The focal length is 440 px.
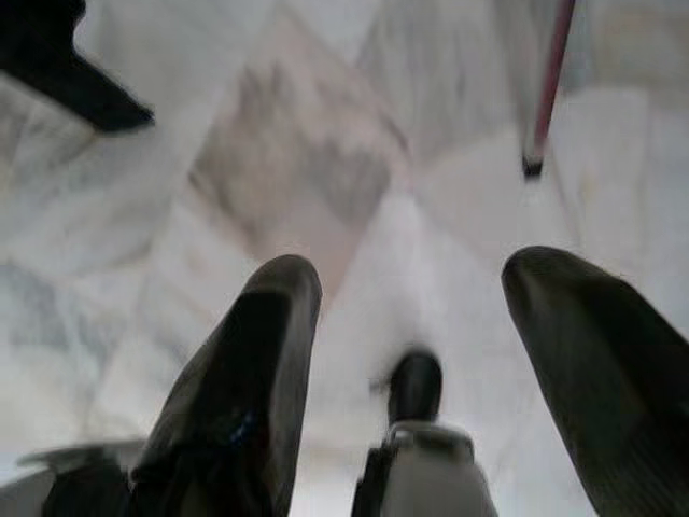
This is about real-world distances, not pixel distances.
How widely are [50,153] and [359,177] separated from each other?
614 millimetres

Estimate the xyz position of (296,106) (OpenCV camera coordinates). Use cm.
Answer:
(-8.2, -23.8, 71.0)

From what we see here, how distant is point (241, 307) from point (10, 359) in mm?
898

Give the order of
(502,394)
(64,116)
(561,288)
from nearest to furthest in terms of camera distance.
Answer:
(561,288), (502,394), (64,116)

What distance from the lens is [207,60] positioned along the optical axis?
781mm

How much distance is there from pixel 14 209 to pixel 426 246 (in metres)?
0.771

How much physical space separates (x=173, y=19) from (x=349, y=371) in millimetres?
724

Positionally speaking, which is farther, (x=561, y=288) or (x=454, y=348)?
(x=454, y=348)

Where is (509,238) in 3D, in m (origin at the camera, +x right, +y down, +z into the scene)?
(0.237, -0.020, 0.635)

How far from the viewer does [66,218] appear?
792 mm

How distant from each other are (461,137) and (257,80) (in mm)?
353

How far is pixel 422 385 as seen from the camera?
2.010ft

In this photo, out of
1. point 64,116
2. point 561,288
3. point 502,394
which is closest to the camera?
point 561,288

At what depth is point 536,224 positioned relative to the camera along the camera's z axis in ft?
2.071

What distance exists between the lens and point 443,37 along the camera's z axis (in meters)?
0.680

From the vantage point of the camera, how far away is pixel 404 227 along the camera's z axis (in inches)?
25.94

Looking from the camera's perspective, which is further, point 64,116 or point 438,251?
point 64,116

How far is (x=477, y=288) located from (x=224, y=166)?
0.449 metres

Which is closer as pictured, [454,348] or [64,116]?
[454,348]

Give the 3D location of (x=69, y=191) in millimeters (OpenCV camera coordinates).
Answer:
(-516, -113, 806)

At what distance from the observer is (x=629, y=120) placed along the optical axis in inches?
24.70

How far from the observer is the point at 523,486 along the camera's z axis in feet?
1.994

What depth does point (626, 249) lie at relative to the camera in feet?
2.013
